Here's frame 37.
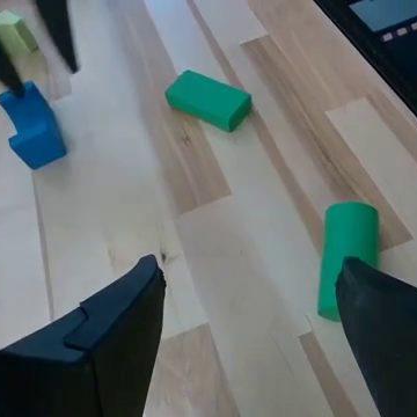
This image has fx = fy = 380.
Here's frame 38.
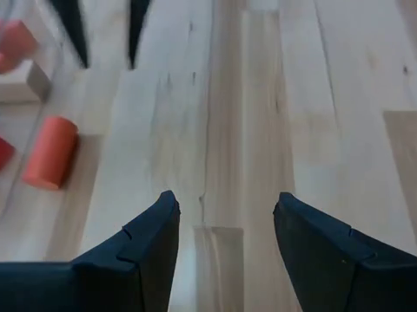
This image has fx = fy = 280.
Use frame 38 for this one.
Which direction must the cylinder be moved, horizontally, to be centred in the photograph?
right
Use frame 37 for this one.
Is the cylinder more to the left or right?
right
